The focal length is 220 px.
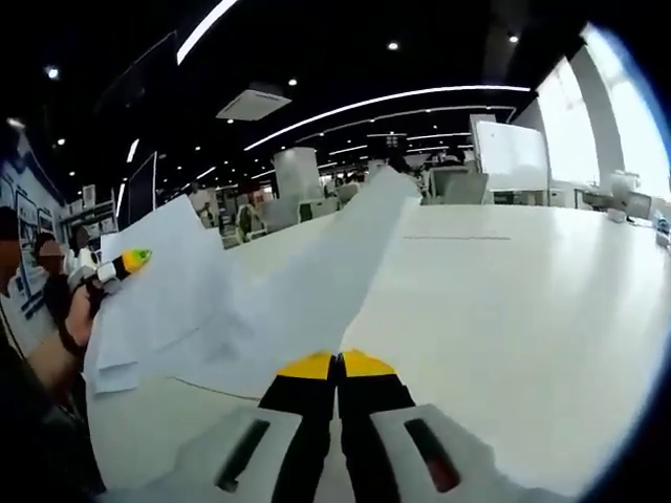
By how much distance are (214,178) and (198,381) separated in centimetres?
586.0

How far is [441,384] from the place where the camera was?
0.110m

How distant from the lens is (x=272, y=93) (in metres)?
2.533

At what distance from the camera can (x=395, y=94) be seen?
319.0 centimetres

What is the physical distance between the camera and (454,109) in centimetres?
393.6

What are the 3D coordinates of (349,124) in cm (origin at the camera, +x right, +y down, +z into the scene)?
(34.0, -330.5, 487.8)

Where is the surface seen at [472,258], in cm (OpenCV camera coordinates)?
(20.8, 0.6, 29.2)

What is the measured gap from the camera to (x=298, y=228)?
829 mm

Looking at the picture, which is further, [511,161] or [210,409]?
[511,161]

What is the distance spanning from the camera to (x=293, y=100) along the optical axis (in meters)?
3.272

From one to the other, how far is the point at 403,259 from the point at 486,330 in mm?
204

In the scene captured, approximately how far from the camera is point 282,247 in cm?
56.1

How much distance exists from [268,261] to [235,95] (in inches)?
127.79

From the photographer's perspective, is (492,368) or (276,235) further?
(276,235)

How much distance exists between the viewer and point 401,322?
0.612 feet

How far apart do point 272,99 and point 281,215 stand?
192.0 centimetres

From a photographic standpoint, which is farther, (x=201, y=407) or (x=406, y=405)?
(x=201, y=407)

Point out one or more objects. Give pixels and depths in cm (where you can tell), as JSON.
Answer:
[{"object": "white table", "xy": [503, 304], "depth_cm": 16.8}, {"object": "white board", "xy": [509, 155], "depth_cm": 131.2}, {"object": "pillar", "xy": [296, 173]}]
